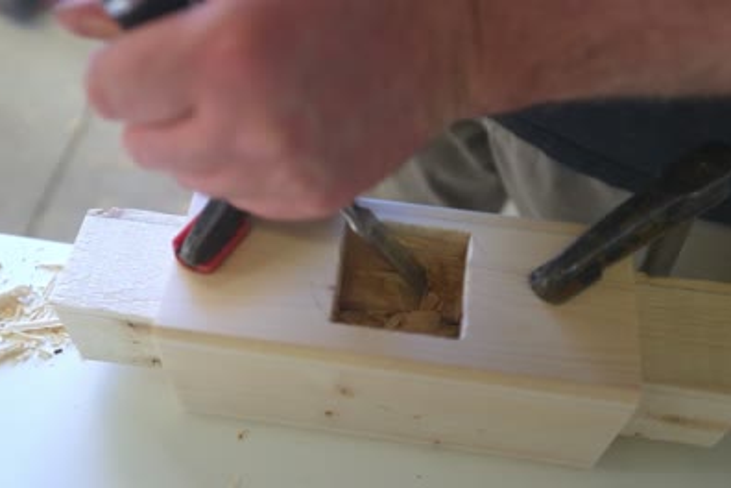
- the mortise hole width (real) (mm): 53
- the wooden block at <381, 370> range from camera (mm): 546
